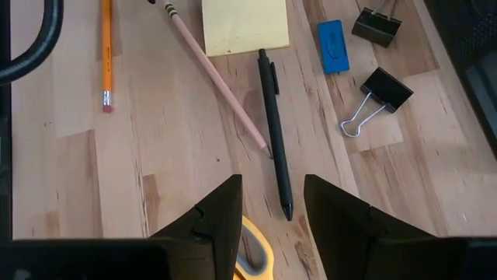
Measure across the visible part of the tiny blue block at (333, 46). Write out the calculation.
Real size ≈ 2.0 cm
Edge pixels: (320, 49), (345, 44)
Apparent size = √((345 − 320)² + (49 − 44)²) = 25 px
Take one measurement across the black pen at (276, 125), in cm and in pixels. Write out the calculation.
Real size ≈ 14.4 cm
Edge pixels: (264, 50), (291, 219)
Apparent size = √((291 − 264)² + (219 − 50)²) = 171 px
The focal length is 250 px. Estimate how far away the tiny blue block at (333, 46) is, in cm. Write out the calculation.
Distance = focal length × real size ÷ apparent size = 250 × 2.0 ÷ 25 = 20.0 cm
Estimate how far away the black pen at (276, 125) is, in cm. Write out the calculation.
Distance = focal length × real size ÷ apparent size = 250 × 14.4 ÷ 171 = 21.1 cm
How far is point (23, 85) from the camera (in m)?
0.264
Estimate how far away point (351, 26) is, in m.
0.217
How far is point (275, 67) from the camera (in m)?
0.221
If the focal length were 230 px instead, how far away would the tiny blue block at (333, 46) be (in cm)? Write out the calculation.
Distance = focal length × real size ÷ apparent size = 230 × 2.0 ÷ 25 = 18.4 cm
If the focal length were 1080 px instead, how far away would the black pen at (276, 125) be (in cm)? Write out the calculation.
Distance = focal length × real size ÷ apparent size = 1080 × 14.4 ÷ 171 = 90.9 cm
